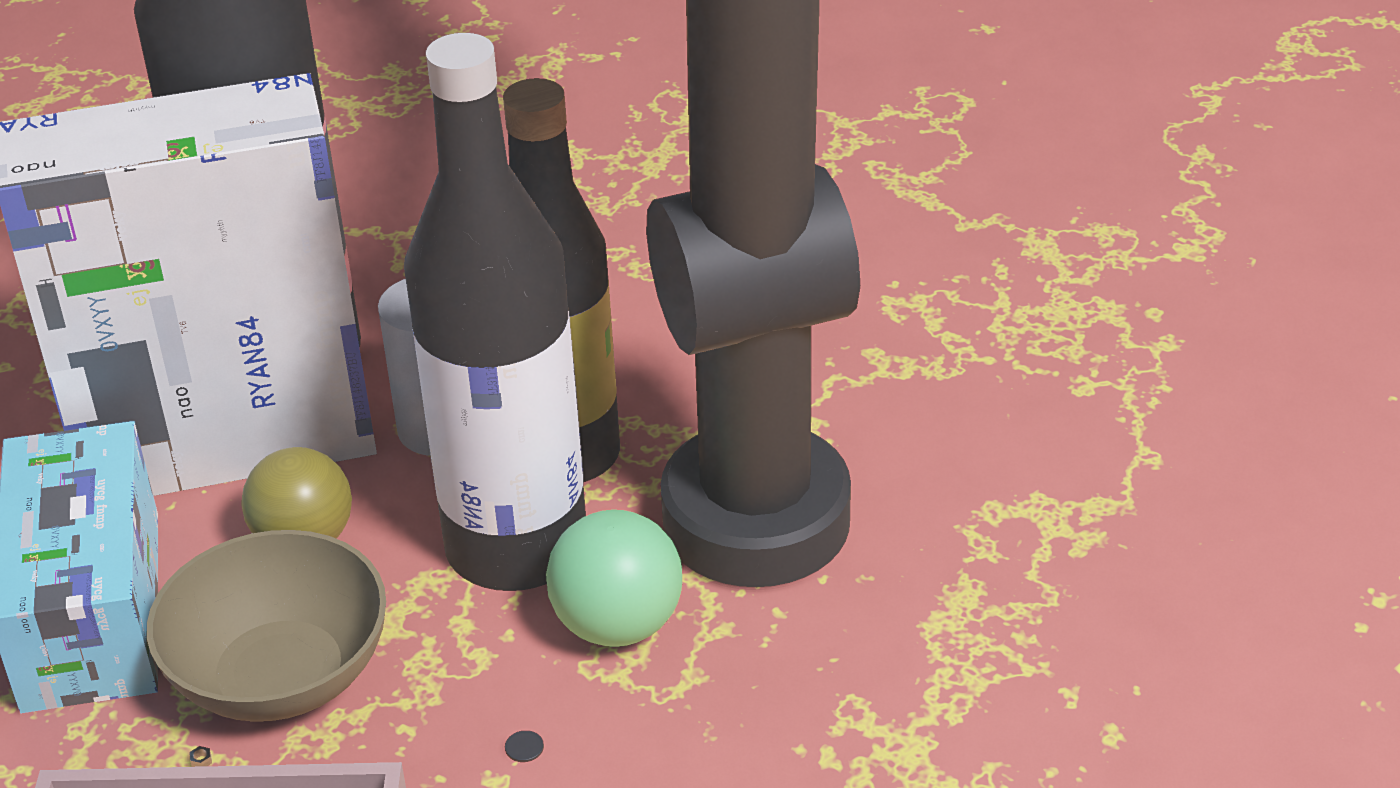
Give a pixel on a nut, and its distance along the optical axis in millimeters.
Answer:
(199, 753), 1083 millimeters

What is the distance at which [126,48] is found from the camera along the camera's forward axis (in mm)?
1581

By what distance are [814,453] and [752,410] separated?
0.297 ft

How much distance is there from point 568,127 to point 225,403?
1.249 feet

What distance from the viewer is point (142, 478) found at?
117.2 centimetres

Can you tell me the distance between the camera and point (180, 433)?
120.3 centimetres

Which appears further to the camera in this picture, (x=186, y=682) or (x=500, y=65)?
(x=500, y=65)

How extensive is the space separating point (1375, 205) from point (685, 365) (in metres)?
0.45

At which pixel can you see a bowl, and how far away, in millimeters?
[268,624], 1144 millimeters

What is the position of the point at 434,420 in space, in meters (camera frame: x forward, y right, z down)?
(1.107, -0.130, 0.013)

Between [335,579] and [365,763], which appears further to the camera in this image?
[335,579]

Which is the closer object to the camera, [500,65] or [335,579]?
[335,579]

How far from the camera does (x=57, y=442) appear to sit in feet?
3.80

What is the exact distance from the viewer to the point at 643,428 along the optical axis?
1257mm

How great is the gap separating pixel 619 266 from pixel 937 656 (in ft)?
1.20

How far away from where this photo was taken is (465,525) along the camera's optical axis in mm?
1140

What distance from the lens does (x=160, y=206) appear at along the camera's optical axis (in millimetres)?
1112

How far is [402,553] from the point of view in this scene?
118.7cm

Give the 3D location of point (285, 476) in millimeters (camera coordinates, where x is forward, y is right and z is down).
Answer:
(1153, -212, 42)
